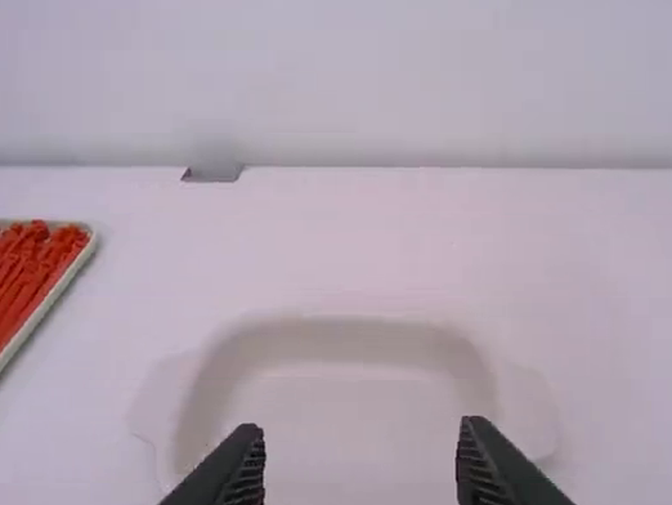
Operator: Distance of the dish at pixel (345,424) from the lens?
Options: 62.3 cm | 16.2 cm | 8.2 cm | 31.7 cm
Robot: 31.7 cm
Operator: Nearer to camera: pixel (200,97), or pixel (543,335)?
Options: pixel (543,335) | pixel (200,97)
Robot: pixel (543,335)
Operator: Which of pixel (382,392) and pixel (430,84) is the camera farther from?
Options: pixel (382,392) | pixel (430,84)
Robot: pixel (430,84)
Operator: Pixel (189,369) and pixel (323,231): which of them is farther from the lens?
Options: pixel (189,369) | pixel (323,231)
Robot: pixel (323,231)
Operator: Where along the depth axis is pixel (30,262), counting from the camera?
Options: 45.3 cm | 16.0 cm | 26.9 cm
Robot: 45.3 cm
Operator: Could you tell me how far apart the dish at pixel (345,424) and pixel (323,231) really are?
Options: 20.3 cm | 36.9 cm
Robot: 20.3 cm
